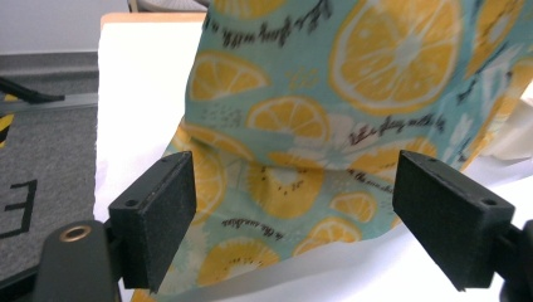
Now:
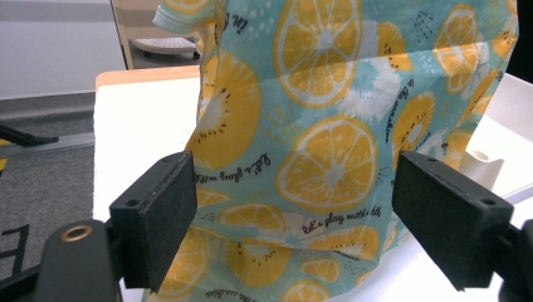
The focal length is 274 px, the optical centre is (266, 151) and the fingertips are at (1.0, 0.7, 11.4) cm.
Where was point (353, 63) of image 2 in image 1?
out of view
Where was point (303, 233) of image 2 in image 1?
[349, 144]
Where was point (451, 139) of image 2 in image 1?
[516, 69]
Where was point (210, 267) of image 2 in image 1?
[227, 195]
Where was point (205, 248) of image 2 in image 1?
[222, 175]
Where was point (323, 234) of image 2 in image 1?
[374, 147]
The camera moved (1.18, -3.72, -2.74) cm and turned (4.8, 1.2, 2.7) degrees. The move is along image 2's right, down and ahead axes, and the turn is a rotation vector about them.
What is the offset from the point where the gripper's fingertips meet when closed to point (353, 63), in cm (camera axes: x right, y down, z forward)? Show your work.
Match in image 1: out of view, so can't triangulate
Depth ≈ 12.2 cm
Right of the camera = (x - centre x) × depth / focal length = (353 - 266) × 12.2 / 274 = 3.9 cm
Down from the camera = (y - centre y) × depth / focal length = (63 - 151) × 12.2 / 274 = -3.9 cm
From the fingertips = (right, down, depth) - fingertips = (3.9, -3.9, 12.2) - (1.0, 0.7, 11.4) = (2.9, -4.6, 0.8) cm
Between the fingers? no
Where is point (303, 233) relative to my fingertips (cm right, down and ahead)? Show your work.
Match in image 1: (349, 144)
Lens distortion: small
With the camera's turn undone = (349, 144) rotated by (-4.8, -1.2, -2.7) degrees = (343, 163)
Parallax in y = 163 - 233 = -70 px
Pixels from centre = 163 - 151 = 12 px
Depth = (focal length × move down - pixels from centre × move ahead) / parallax = (274 × (-3.72) - 12 × (-2.74)) / (-70) = (-1019.28 - (-32.88)) / (-70) = -986.4 / (-70) = 14.1 cm
Right of the camera = (x - centre x) × depth / focal length = (303 - 266) × 14.1 / 274 = 1.9 cm
Down from the camera = (y - centre y) × depth / focal length = (233 - 151) × 14.1 / 274 = 4.2 cm
From the fingertips = (right, down, depth) - fingertips = (1.9, 4.2, 14.1) - (1.0, 0.7, 11.4) = (0.9, 3.5, 2.7) cm
Between the fingers? no
